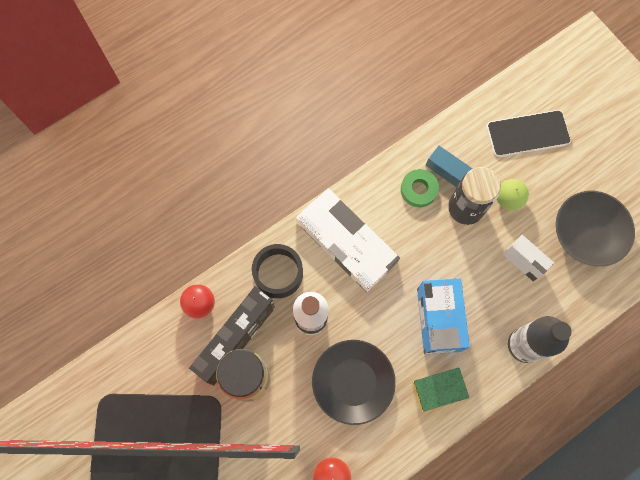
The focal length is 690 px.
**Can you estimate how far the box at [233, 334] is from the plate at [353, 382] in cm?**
24cm

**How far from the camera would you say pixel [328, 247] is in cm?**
127cm

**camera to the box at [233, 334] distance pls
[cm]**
118cm

